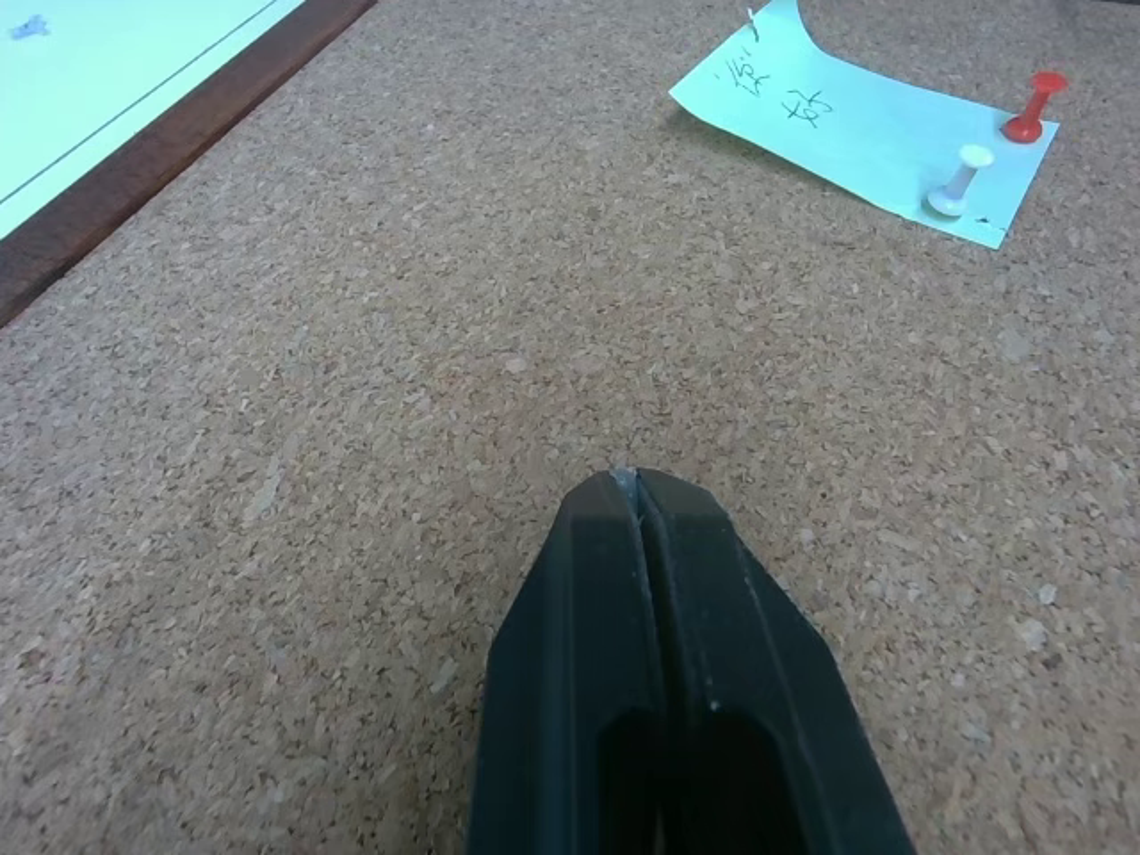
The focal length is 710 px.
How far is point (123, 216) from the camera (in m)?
0.15
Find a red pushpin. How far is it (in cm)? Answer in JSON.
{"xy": [1023, 129], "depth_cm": 15.5}
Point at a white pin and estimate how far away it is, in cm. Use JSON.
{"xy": [948, 200], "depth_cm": 14.2}
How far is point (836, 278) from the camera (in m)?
0.13
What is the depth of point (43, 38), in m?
0.23
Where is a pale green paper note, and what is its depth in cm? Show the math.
Location: (884, 138)
Endpoints: (720, 48), (1024, 192)
Apparent span = sqrt((1024 - 720)^2 + (192 - 48)^2) = 336 px
True span: about 8.1 cm
Depth = focal length * true span / apparent span = 710 * 8.1 / 336 = 17.1 cm
